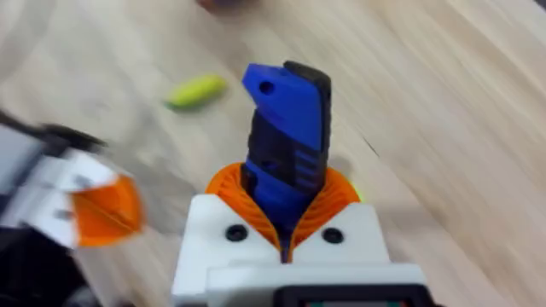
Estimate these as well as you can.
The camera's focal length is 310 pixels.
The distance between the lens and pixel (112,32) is fifty-four centimetres.
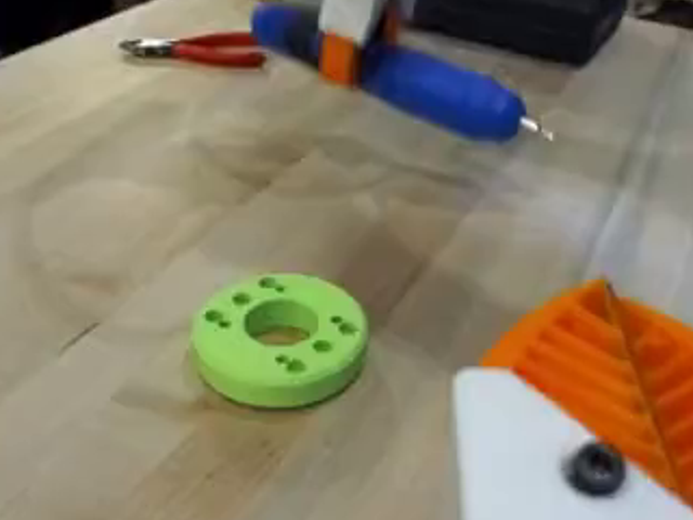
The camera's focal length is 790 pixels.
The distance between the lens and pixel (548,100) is seventy centimetres.
